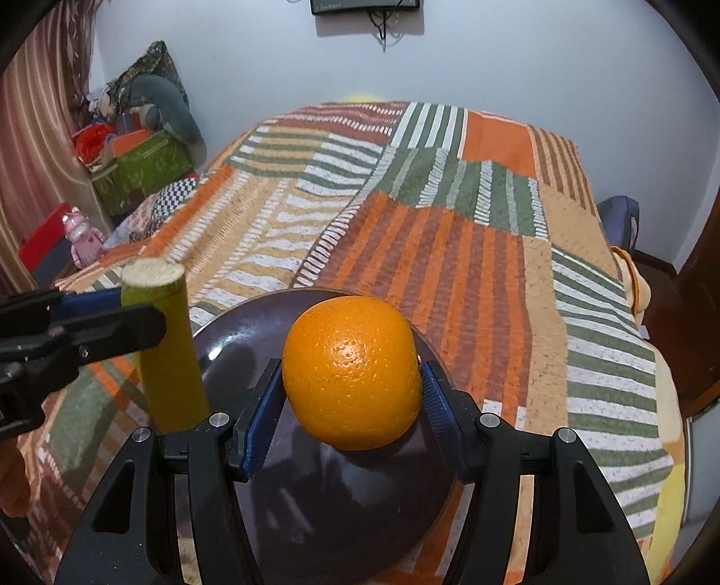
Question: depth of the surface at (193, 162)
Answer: 1251 millimeters

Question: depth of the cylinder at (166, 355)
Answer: 98 millimeters

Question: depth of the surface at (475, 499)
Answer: 47 millimeters

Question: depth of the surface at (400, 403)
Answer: 90 millimeters

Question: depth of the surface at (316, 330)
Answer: 100 millimeters

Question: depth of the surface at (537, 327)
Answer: 171 millimeters

